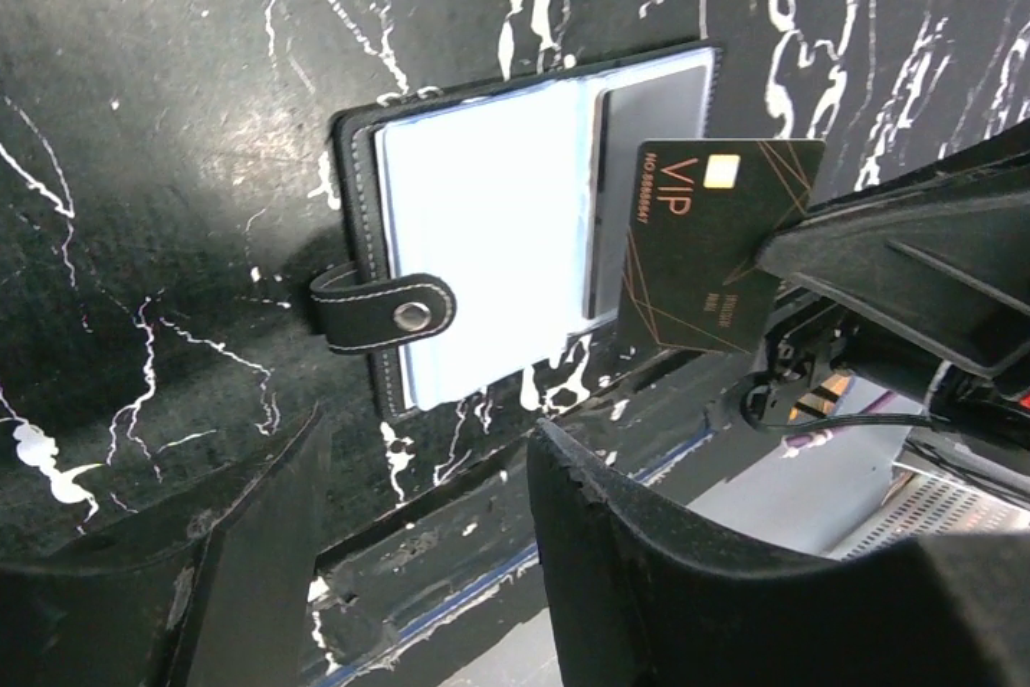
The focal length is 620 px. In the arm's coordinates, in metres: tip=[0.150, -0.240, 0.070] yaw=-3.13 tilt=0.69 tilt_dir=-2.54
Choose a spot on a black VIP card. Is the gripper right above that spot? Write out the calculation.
Black VIP card: pixel (721, 187)
Going straight down, the gripper lands at: (342, 354)
Error right in the image ≈ 0.120 m
Error up in the image ≈ 0.038 m
Image right, in the arm's axes = (cos(yaw), sin(yaw)) = (cos(-3.13), sin(-3.13)) = (-1.000, -0.012)
Image up, in the arm's axes = (-sin(yaw), cos(yaw)) = (0.012, -1.000)
Move = error right * image right + error up * image up = 0.120 * (-1.000, -0.012) + 0.038 * (0.012, -1.000) = (-0.120, -0.039) m
Target = tip + move = (0.150, -0.240) + (-0.120, -0.039) = (0.030, -0.279) m
Length of the move = sqrt((-0.120)^2 + (-0.039)^2) = 0.126 m
Lined up (within 0.02 m)? 0.126 >= 0.02, so no
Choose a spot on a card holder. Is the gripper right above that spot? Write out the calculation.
Card holder: pixel (383, 310)
Going straight down, the gripper lands at: (342, 354)
Error right in the image ≈ 0.009 m
Error up in the image ≈ 0.016 m
Image right, in the arm's axes = (cos(yaw), sin(yaw)) = (cos(-3.13), sin(-3.13)) = (-1.000, -0.012)
Image up, in the arm's axes = (-sin(yaw), cos(yaw)) = (0.012, -1.000)
Move = error right * image right + error up * image up = 0.009 * (-1.000, -0.012) + 0.016 * (0.012, -1.000) = (-0.009, -0.016) m
Target = tip + move = (0.150, -0.240) + (-0.009, -0.016) = (0.141, -0.256) m
Length of the move = sqrt((-0.009)^2 + (-0.016)^2) = 0.018 m
Lined up (within 0.02 m)? 0.018 < 0.02, so yes
